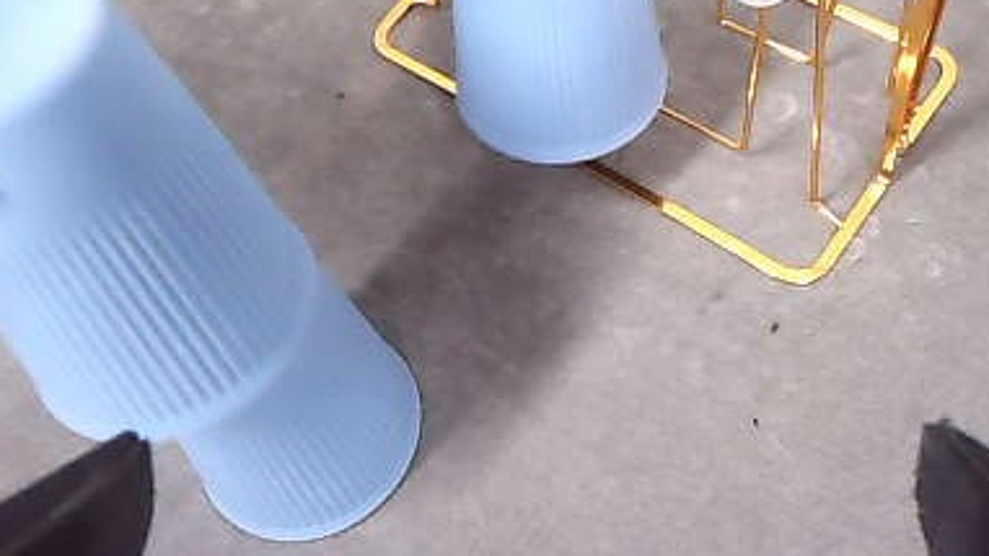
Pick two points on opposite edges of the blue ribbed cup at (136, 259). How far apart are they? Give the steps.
Physical size ≈ 7.2 cm
Endpoints: (17, 355), (247, 171)
Size in the image = sqrt((247 - 17)^2 + (355 - 171)^2) = 295 px
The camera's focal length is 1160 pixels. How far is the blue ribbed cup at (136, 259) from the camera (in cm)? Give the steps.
Depth = focal length * physical size / size in the image = 1160 * 7.2 / 295 = 28.3 cm
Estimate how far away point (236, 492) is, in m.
0.383
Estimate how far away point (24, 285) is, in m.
0.273
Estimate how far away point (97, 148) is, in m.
0.258
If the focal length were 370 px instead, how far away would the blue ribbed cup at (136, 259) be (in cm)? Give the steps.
Depth = focal length * physical size / size in the image = 370 * 7.2 / 295 = 9.0 cm
